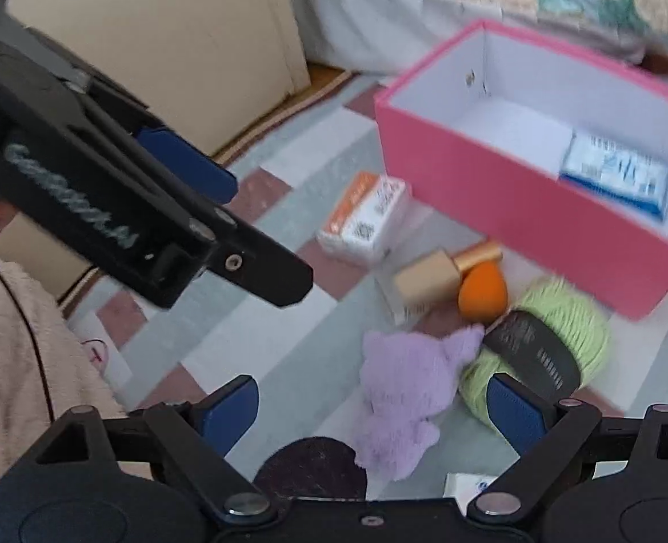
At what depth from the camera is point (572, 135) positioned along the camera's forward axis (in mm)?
398

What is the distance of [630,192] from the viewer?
0.333 m

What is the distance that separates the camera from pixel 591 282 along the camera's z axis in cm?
30.0

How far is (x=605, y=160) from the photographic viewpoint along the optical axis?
35.9 cm

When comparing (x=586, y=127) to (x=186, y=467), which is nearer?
(x=186, y=467)

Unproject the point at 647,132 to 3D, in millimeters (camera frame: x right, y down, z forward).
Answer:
(321, -150, 337)

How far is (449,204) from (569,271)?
123mm

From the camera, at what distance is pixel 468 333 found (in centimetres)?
26.0

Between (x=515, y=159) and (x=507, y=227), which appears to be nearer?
(x=515, y=159)

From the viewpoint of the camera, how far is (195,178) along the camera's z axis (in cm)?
17.7

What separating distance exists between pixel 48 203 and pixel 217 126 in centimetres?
46.0

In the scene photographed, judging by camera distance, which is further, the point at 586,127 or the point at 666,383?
the point at 586,127

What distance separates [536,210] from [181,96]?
0.383m

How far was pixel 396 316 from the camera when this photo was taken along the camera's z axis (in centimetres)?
34.0

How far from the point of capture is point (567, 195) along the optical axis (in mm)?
256

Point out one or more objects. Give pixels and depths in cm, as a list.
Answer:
- blue wipes pack [614,174]: 34.9 cm
- foundation bottle [443,268]: 32.6 cm
- green yarn ball [548,346]: 23.6 cm
- orange-and-white packet [369,220]: 36.4 cm
- beige board [166,14]: 35.6 cm
- orange sponge [483,291]: 30.8 cm

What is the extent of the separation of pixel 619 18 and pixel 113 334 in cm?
61.9

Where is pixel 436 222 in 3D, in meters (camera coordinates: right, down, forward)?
(0.095, -0.047, 0.389)
